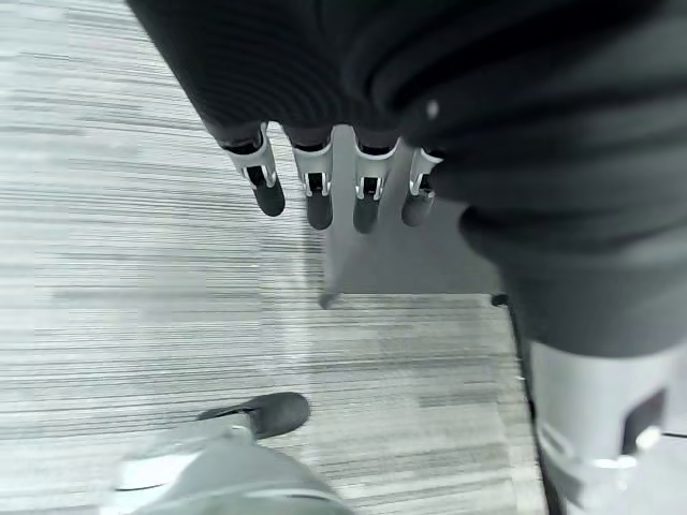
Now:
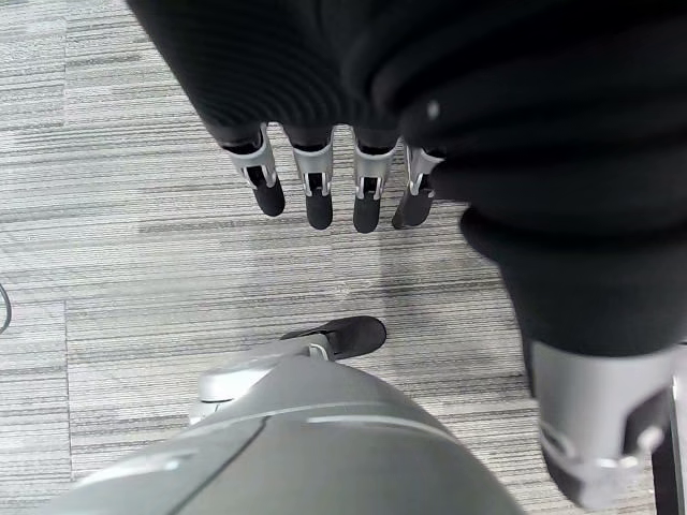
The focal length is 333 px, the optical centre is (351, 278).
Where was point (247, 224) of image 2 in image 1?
[175, 296]
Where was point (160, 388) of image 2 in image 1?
[49, 475]
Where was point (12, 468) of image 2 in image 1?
out of view
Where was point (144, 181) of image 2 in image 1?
[67, 247]
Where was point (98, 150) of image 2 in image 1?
[23, 211]
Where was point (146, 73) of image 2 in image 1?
[91, 145]
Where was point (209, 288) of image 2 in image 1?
[124, 360]
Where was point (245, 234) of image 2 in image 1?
[172, 305]
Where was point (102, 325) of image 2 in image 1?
out of view
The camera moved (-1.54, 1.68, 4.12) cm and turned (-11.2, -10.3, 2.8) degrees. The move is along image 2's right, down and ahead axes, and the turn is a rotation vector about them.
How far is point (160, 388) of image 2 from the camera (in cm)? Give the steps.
Match in image 1: (49, 475)
Lens distortion: small
Corrected for the turn = (49, 475) rotated by (11.2, 10.3, -2.8) degrees = (169, 388)
Shift in x = 169 - 160 = 9 px, too small to triangulate
Depth ≈ 55.2 cm
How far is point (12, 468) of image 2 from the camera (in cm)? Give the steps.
Match in image 1: out of view, so can't triangulate
Depth ≈ 54.3 cm
